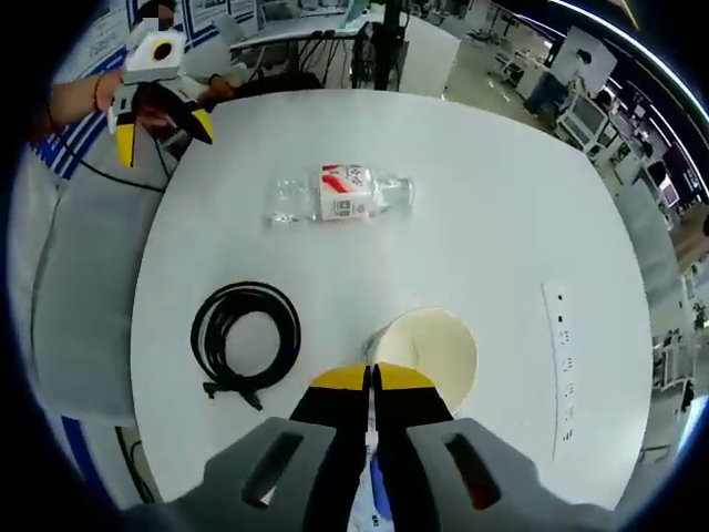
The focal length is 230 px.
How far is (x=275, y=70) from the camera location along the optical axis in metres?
1.468

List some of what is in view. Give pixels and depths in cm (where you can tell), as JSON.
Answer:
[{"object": "cable", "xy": [246, 338]}, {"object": "power strip", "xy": [563, 366]}, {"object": "bottle", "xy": [343, 197], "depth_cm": 22.7}]

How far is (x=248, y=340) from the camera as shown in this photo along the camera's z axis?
0.201 metres

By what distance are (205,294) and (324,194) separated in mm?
172

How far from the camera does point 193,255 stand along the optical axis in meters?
0.228

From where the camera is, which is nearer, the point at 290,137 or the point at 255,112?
the point at 290,137

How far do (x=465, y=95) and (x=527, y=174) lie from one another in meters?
2.550

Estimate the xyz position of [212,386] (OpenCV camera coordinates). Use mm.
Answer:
(-149, 125, 163)

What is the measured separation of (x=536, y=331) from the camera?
23.7cm

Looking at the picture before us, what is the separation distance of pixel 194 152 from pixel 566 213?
0.724m

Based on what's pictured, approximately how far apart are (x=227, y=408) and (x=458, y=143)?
20.19 inches

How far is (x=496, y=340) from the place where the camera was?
22.9cm

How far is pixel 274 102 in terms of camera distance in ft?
1.223

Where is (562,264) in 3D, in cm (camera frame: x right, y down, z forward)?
(32.2, 1.2, 28.7)

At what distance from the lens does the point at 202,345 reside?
0.189 metres

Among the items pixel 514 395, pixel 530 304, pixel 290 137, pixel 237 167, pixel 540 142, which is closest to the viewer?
pixel 514 395

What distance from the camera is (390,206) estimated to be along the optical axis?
0.858 feet

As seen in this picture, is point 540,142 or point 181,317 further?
point 540,142
